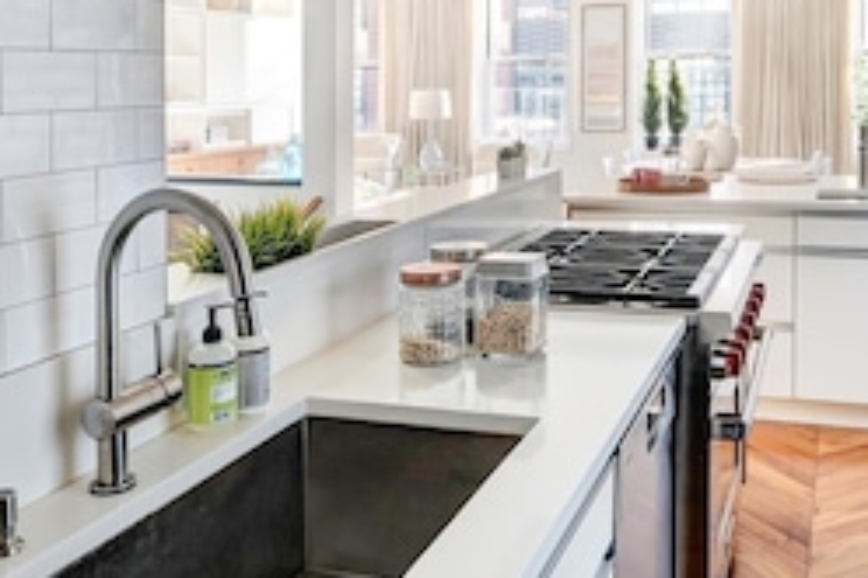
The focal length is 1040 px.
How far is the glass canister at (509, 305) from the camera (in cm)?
187.1
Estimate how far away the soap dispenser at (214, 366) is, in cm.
146.2
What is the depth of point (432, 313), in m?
1.819
